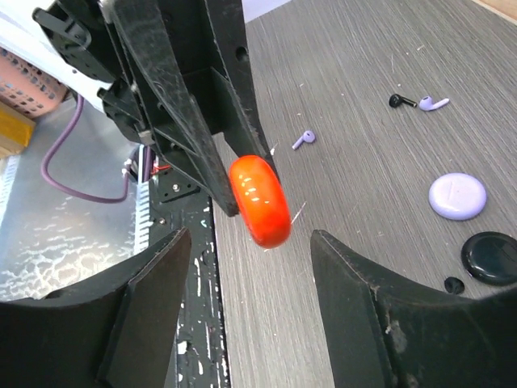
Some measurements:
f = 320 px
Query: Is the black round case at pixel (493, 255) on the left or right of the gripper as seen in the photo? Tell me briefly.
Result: Right, judging by the image.
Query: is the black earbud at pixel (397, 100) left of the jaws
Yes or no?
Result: No.
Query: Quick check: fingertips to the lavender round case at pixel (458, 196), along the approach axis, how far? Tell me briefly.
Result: Approx. 11.6 centimetres.
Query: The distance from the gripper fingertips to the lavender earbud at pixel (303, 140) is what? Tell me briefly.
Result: My estimate: 30.3 centimetres.
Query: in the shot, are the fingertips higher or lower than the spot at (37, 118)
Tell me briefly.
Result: The fingertips are lower in the shot.
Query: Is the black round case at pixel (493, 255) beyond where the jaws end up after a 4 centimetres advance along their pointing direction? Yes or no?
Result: Yes.
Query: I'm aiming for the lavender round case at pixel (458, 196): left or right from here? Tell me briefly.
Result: Right, that's it.
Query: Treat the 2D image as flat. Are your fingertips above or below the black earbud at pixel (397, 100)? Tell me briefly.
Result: In the 2D image, the fingertips are below the black earbud at pixel (397, 100).
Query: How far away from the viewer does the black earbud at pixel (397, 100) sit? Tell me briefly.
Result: Close to 39.5 centimetres.
